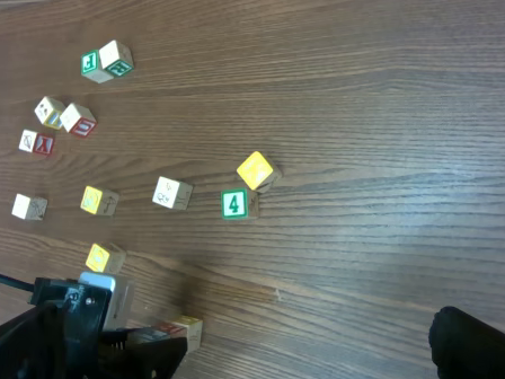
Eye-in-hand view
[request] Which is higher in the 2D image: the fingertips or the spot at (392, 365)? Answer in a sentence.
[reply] The fingertips are higher in the 2D image.
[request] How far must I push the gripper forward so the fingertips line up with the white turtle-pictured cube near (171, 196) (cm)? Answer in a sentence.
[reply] The along-axis distance from the fingertips to the white turtle-pictured cube near (171, 196) works out to 29.7 centimetres.
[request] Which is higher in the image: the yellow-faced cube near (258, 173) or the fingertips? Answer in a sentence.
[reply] In the image, the yellow-faced cube near (258, 173) appears higher than the fingertips.
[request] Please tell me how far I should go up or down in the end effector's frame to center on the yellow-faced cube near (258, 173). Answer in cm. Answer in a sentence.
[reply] The gripper's vertical error to the yellow-faced cube near (258, 173), expressed in its own frame, is 6.7 centimetres down.
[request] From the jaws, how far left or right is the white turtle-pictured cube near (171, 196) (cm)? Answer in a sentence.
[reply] Lining my fingers up with the white turtle-pictured cube near (171, 196) takes a sideways move of 9.7 centimetres to the left.
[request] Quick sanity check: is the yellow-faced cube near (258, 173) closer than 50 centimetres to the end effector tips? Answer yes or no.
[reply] yes
